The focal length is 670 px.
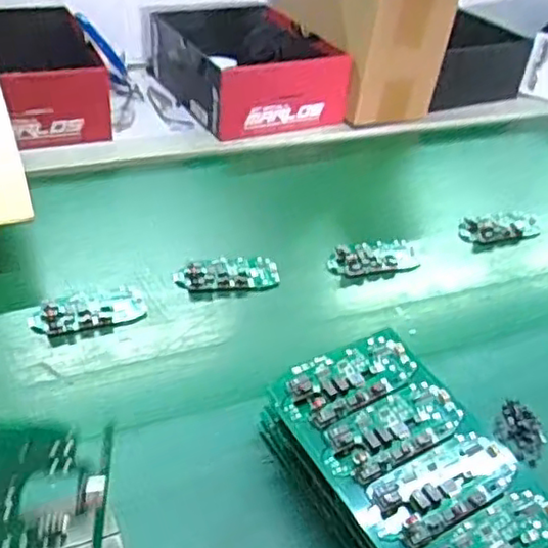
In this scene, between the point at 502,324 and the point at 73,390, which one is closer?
the point at 73,390

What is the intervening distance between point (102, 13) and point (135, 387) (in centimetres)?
66.1

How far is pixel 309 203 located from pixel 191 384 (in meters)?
0.326

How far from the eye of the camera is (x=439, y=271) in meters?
0.703

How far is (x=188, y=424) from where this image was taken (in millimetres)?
496

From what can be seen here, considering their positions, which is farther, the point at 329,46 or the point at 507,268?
the point at 329,46

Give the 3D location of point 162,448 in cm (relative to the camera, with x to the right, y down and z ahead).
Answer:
(-8.1, 12.5, 47.1)

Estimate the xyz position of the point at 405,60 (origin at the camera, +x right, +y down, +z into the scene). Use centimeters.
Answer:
(16.6, -26.7, 89.7)

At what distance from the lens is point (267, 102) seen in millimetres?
876

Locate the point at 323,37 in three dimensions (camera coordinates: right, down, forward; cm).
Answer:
(6.5, -31.1, 94.1)

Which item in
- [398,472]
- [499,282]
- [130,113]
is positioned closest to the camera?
[398,472]

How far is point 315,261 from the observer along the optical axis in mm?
687

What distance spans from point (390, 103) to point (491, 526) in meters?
0.667

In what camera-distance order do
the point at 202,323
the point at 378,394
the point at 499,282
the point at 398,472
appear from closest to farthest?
1. the point at 398,472
2. the point at 378,394
3. the point at 202,323
4. the point at 499,282

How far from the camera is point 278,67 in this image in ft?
2.829

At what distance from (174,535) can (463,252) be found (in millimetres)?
459

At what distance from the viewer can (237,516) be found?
440 millimetres

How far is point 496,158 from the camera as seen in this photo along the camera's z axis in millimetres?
1015

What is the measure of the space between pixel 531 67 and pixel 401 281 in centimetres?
53.5

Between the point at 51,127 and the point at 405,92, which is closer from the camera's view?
the point at 51,127

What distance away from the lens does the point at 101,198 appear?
0.774m

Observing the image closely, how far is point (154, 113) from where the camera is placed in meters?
0.911

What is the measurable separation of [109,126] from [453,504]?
2.066ft
